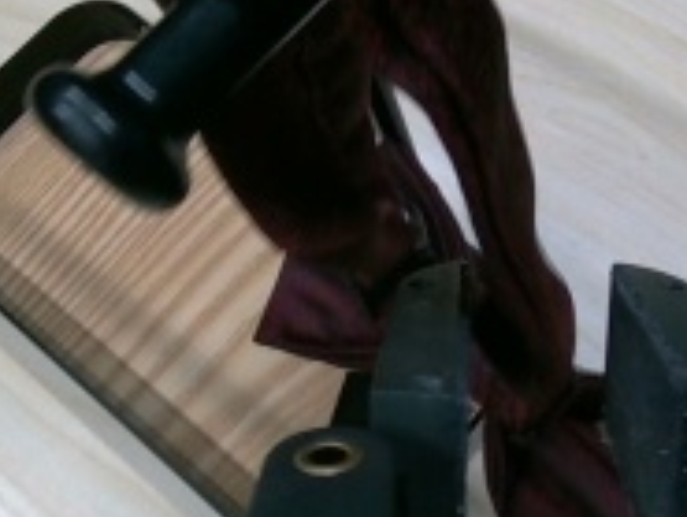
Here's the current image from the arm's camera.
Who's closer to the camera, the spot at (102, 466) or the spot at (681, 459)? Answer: The spot at (681, 459), I think.
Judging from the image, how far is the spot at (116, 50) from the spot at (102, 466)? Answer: I'd say 5.8 in.
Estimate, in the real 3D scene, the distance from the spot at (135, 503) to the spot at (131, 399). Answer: About 1.2 in, straight-line.
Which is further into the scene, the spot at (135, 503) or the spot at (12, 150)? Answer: The spot at (12, 150) is deeper.
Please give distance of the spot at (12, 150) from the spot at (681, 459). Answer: It's about 10.9 in.
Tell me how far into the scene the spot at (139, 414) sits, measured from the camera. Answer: Approximately 9.9 in.
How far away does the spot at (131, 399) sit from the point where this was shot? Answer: Its depth is about 10.1 in.
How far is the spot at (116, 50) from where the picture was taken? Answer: It's about 12.2 in away.
